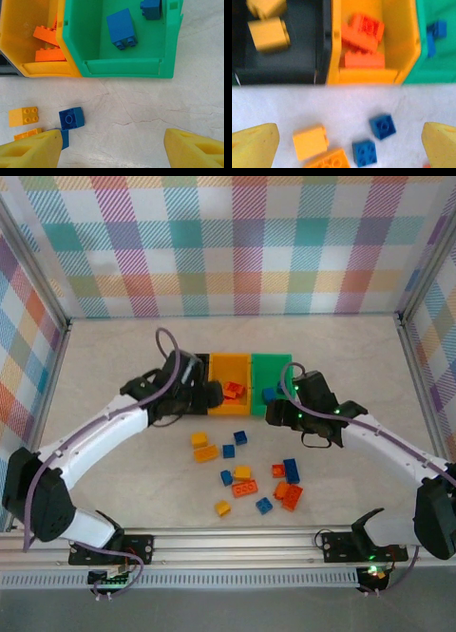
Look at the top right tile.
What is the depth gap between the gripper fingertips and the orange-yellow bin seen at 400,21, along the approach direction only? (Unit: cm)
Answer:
19
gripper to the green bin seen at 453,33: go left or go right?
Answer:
right
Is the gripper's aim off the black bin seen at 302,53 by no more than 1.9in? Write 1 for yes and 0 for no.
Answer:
0
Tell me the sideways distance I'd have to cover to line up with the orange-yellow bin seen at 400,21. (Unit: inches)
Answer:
right 3
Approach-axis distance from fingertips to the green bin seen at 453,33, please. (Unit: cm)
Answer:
22
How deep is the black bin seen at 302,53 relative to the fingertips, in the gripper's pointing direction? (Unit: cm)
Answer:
17
